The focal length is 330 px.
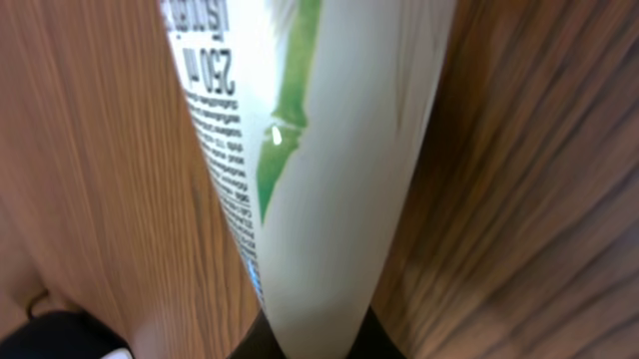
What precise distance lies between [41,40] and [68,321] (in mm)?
332

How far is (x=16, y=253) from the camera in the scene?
1.147 feet

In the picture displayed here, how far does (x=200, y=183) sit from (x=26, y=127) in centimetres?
14.9

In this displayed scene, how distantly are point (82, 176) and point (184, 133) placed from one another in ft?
0.37

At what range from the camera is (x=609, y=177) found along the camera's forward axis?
74 mm

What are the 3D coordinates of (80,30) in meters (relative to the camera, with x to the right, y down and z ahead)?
(-0.102, -0.064, 0.138)

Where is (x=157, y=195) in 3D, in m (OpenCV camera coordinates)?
(-0.083, 0.009, 0.168)

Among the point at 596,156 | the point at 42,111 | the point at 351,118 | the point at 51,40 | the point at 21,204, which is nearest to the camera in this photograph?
the point at 351,118

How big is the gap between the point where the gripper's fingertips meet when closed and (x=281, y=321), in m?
0.03

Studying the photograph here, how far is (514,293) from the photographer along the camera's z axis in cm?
9.8

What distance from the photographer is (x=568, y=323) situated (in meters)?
0.10

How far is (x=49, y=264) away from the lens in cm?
32.4

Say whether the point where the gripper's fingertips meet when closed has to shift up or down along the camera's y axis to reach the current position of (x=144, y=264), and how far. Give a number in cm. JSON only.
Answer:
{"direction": "down", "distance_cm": 2.3}

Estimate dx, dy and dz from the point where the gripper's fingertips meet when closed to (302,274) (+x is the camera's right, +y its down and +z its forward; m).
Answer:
(-0.002, -0.018, -0.038)

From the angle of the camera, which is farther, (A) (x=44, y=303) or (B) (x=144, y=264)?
(A) (x=44, y=303)

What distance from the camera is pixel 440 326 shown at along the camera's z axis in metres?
0.12

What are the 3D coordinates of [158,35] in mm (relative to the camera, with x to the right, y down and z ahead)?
(-58, -53, 118)

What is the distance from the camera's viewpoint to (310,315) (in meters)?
0.06

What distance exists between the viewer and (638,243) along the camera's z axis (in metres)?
0.08

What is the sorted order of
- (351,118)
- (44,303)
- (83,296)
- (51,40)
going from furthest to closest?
(44,303) > (83,296) > (51,40) > (351,118)

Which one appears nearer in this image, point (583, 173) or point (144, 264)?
point (583, 173)

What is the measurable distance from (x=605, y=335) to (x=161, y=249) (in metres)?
0.20

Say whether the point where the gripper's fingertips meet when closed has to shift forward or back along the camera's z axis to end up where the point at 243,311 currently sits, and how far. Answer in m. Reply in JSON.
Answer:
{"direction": "forward", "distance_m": 0.086}

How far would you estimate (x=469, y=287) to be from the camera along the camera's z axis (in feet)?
0.34

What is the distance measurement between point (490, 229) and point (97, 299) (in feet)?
1.13

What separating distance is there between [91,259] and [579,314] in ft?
1.01

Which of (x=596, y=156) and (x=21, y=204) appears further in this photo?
(x=21, y=204)
